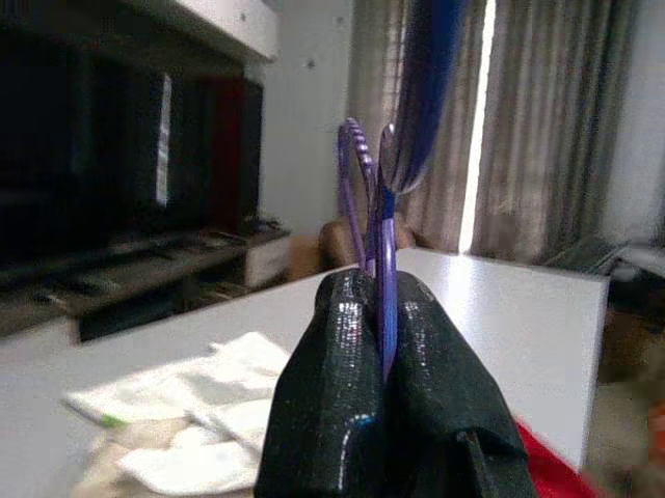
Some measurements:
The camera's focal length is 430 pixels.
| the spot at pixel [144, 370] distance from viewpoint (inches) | 21.5 |
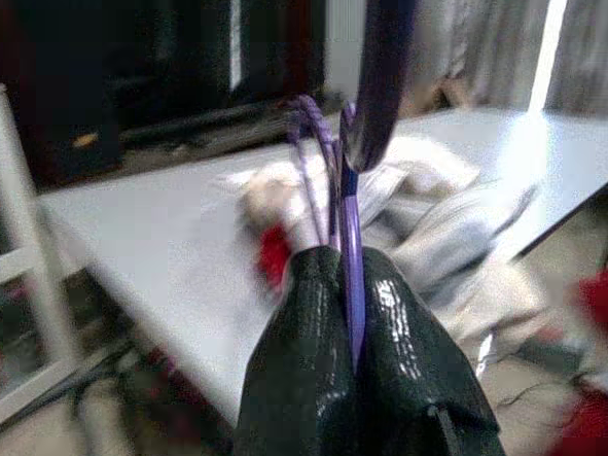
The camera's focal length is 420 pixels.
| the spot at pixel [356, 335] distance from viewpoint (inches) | 2.6 |
